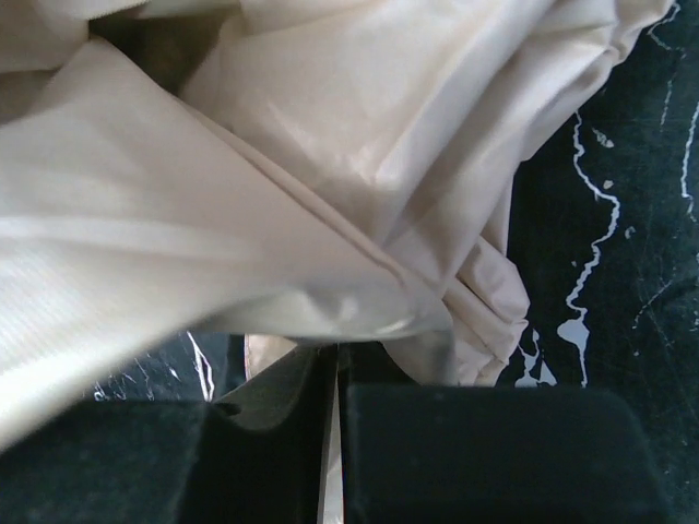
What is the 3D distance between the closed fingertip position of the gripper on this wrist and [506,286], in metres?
0.06

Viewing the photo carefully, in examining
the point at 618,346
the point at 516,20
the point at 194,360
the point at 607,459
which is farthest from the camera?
the point at 194,360

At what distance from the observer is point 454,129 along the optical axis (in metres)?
0.10

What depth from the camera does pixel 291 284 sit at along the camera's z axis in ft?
0.29

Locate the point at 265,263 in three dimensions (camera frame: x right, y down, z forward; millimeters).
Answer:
(-16, 0, 89)

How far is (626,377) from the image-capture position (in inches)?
4.23

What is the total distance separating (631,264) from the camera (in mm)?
98

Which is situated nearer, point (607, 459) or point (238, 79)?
point (607, 459)

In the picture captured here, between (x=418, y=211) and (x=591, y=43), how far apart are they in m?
0.05

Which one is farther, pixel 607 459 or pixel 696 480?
pixel 696 480

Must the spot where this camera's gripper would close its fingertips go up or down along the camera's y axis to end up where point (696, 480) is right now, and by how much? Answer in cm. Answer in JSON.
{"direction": "down", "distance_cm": 3.1}

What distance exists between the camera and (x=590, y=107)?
3.66 inches

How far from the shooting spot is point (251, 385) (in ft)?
0.29

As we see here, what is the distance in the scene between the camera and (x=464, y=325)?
121 millimetres

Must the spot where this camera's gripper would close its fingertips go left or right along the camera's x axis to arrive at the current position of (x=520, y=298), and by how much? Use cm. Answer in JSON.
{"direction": "right", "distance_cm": 4.6}

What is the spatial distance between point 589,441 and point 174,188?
0.09 metres

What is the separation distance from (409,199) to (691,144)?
53 mm

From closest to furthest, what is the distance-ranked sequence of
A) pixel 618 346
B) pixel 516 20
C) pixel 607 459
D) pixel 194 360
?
pixel 607 459
pixel 516 20
pixel 618 346
pixel 194 360

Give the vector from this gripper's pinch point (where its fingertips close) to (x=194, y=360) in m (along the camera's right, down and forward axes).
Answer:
(-0.075, 0.032, 0.095)

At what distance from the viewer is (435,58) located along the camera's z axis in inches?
3.61

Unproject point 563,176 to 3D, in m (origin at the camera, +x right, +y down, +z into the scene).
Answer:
(0.046, -0.018, 0.101)

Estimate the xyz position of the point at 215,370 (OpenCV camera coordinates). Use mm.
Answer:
(-65, 53, 232)

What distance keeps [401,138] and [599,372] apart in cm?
7.3

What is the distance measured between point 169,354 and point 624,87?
0.800 feet

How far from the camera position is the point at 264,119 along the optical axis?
11.1 cm

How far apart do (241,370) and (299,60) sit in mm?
149

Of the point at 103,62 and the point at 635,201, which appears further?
the point at 103,62
